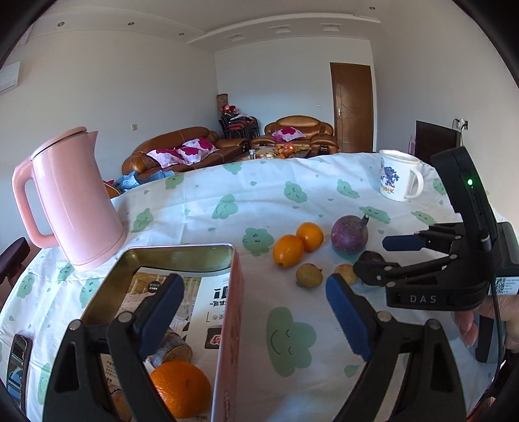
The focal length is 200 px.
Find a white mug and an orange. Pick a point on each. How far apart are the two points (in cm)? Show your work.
White mug: at (399, 167), depth ≈ 31.1 cm
Orange: at (289, 248), depth ≈ 22.2 cm
Difference across the image ≈ 28.9 cm
Depth difference = 31.1 − 22.2 = 8.9 cm
Straight-line distance = √(difference across the image² + depth difference²) = √(28.9² + 8.9²) = 30.2 cm
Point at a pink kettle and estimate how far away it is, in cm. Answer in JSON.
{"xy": [87, 227], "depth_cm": 24.1}
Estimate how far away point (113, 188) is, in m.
1.002
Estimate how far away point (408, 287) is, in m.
0.101
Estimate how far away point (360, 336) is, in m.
0.063
